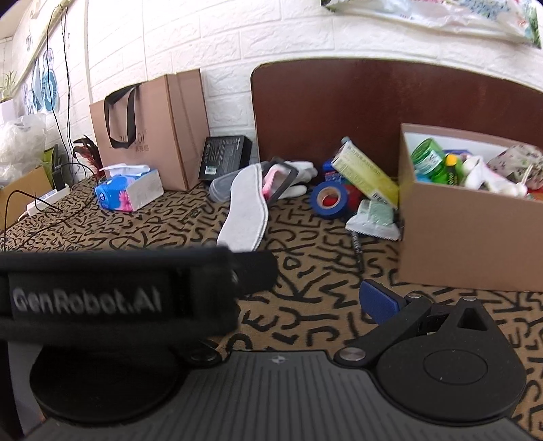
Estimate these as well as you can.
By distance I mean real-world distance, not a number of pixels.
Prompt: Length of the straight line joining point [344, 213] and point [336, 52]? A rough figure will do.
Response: roughly 31cm

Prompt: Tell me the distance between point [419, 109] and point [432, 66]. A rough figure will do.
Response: roughly 9cm

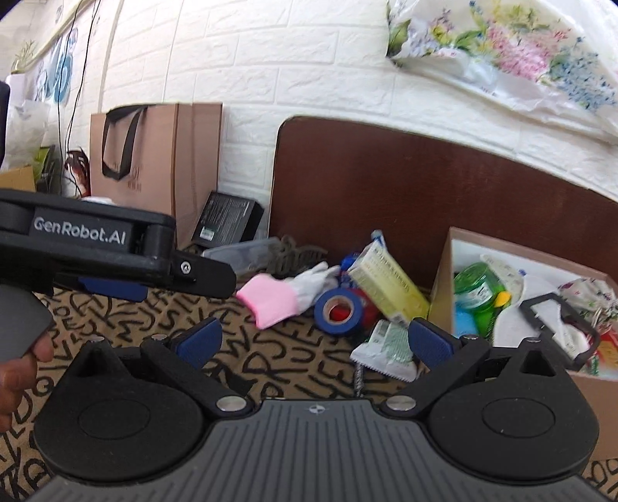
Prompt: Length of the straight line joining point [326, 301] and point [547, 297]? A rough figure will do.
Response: roughly 26cm

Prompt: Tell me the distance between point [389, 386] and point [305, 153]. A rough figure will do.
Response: roughly 35cm

